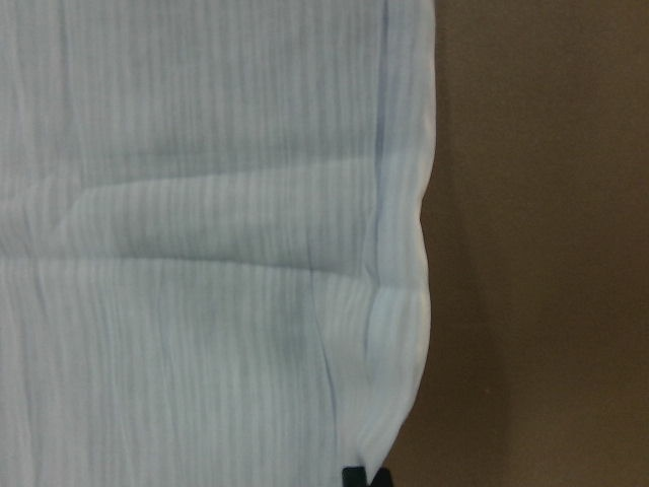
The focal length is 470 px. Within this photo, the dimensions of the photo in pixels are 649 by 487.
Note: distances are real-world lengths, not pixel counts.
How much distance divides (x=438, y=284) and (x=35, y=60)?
0.169 meters

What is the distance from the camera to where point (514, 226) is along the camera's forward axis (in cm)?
16.5

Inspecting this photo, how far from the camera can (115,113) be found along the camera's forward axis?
17.2cm

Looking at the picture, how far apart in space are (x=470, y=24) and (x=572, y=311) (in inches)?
4.18

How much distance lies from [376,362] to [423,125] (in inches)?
3.25

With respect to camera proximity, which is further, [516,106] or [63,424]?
[63,424]

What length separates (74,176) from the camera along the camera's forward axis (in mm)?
175

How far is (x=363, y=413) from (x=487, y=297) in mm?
60

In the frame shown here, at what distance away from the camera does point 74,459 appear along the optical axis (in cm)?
18.4

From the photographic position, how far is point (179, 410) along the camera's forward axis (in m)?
0.179

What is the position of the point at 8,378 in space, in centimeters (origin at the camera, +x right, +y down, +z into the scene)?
(-12.5, 5.4, 18.3)

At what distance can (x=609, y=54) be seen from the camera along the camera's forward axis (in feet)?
0.518

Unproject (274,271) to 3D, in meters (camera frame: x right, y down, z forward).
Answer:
(-0.019, 0.011, 0.171)

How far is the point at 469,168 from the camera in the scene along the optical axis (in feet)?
0.539

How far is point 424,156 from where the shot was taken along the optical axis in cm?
15.9

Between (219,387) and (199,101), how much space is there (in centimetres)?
10.6

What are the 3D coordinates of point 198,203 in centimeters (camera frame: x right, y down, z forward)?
(-4.7, -1.4, 17.1)

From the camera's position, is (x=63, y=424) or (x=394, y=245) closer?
(x=394, y=245)

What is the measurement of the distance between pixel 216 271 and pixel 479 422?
11.1 cm

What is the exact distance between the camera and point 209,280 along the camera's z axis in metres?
0.174
